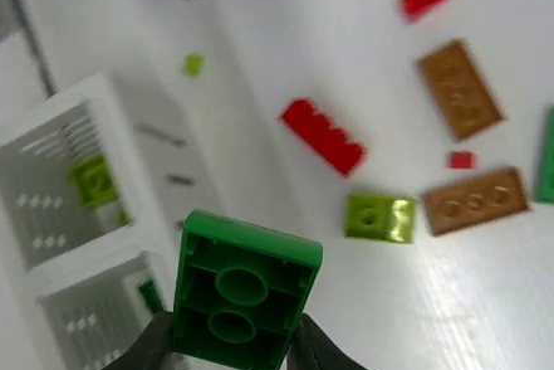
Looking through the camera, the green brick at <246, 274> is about 13 cm away.
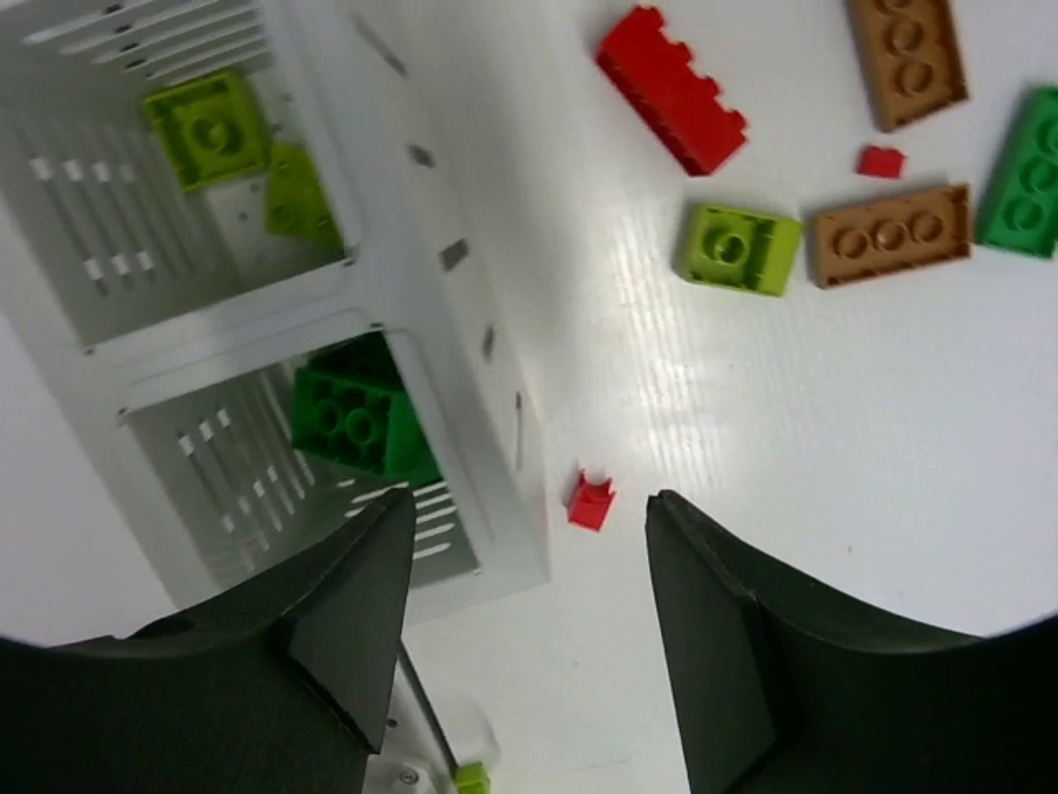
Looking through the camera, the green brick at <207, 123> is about 23 cm away.
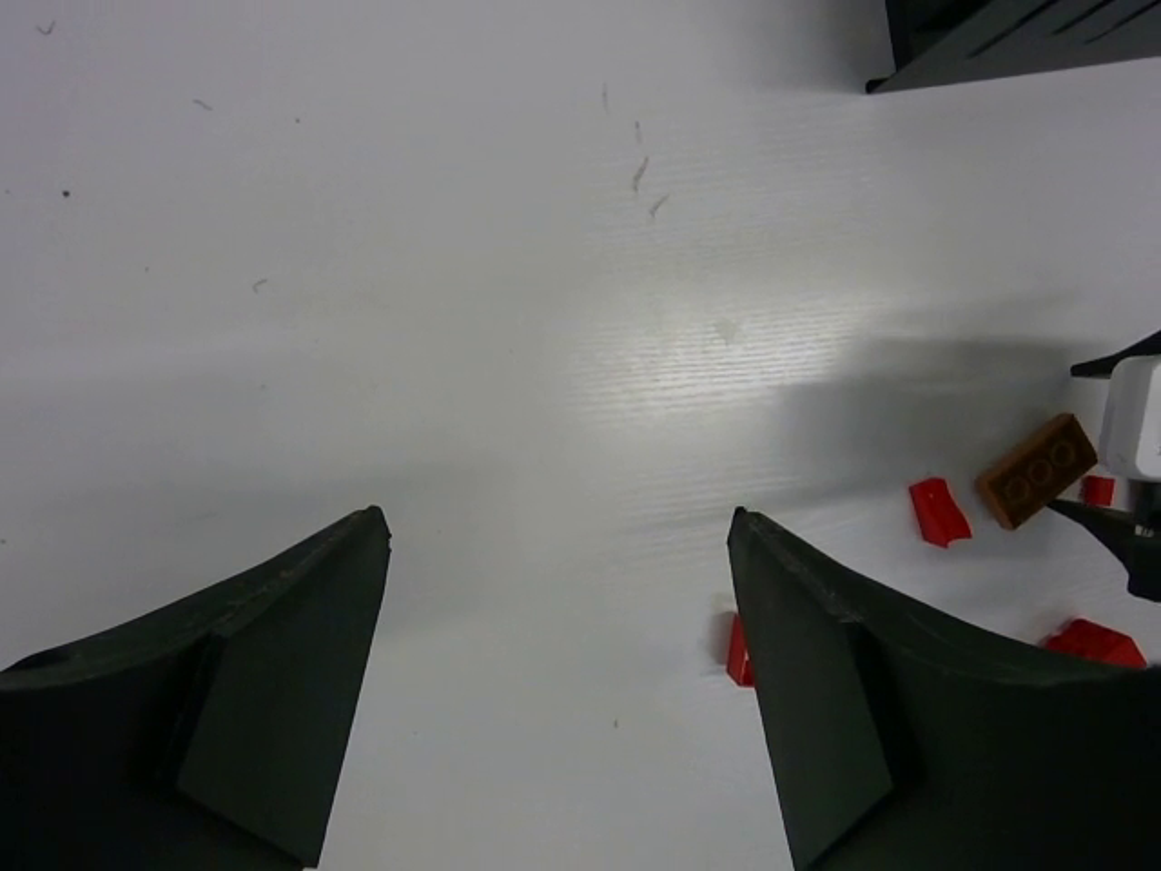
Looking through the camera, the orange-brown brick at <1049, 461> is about 38 cm away.
